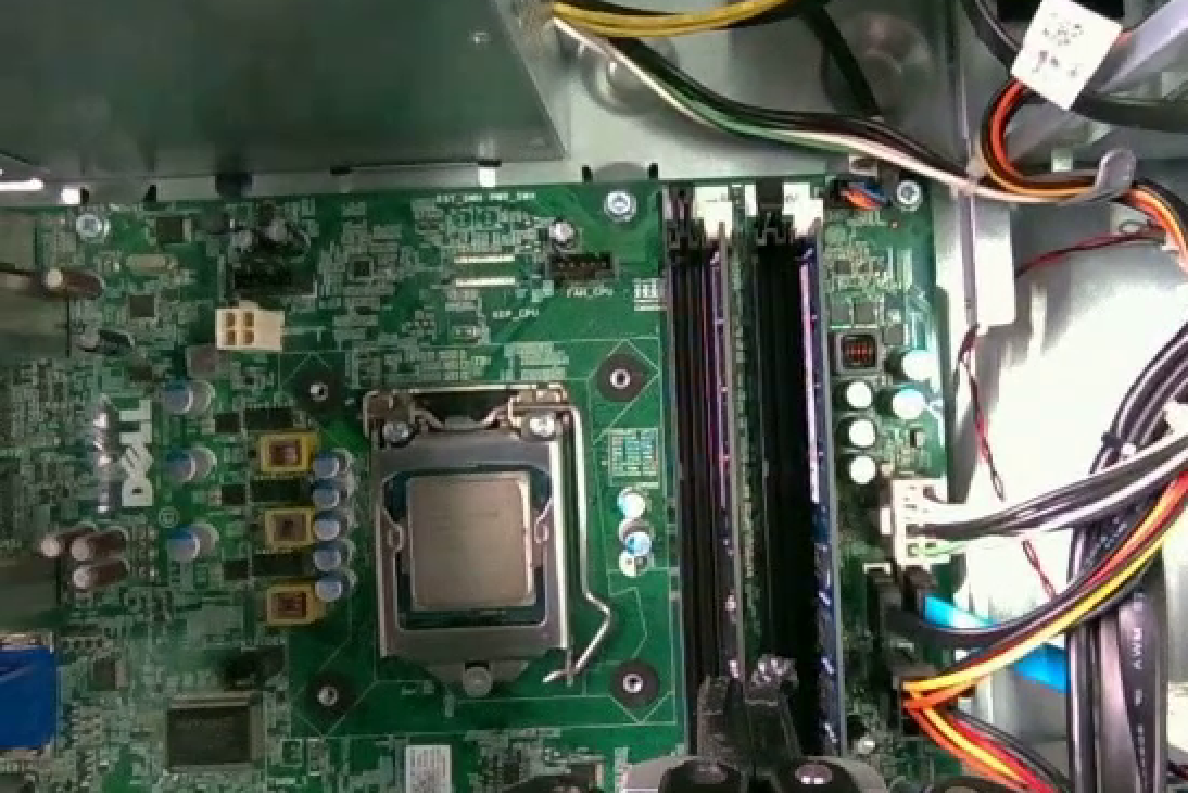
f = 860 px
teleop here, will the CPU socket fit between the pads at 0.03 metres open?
No
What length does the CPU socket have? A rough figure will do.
About 0.07 metres
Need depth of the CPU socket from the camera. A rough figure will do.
About 0.21 metres
